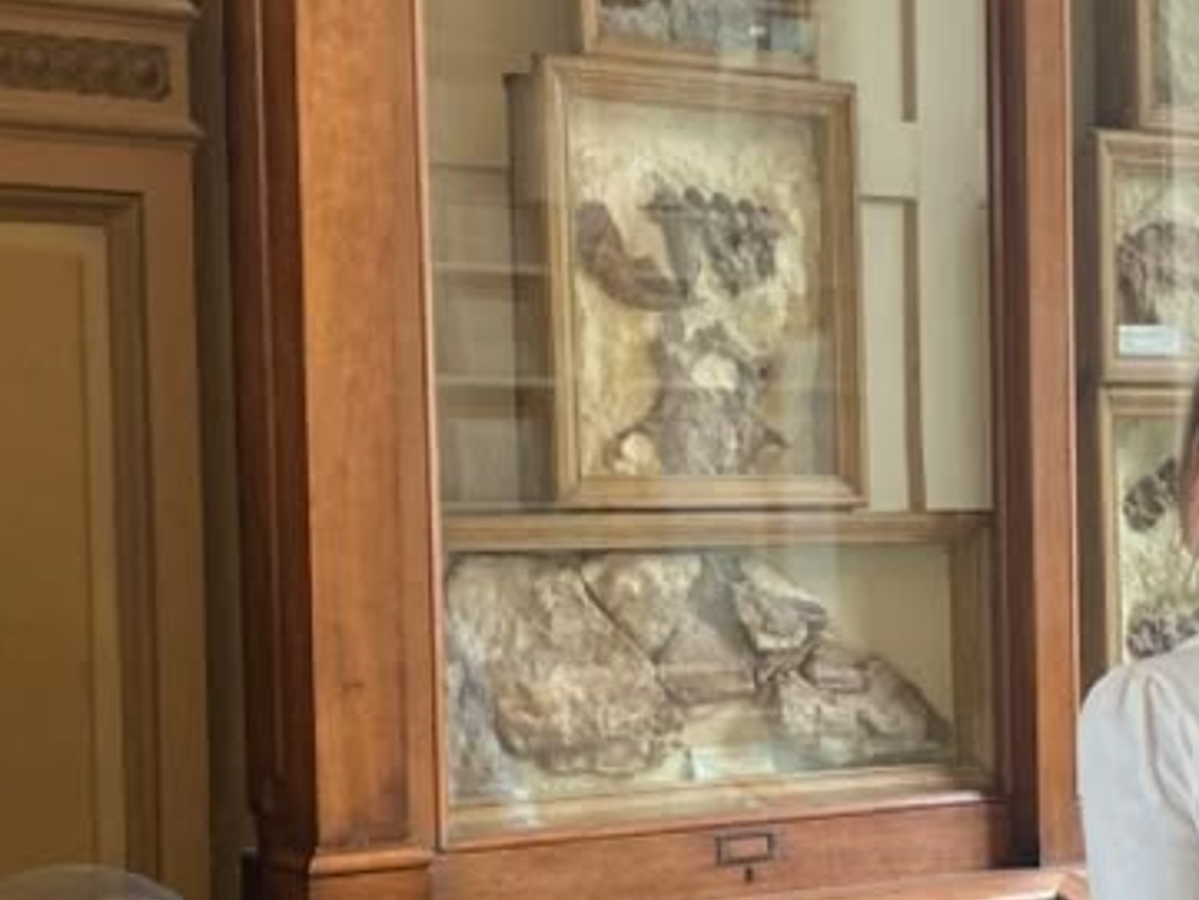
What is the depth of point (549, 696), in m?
2.684
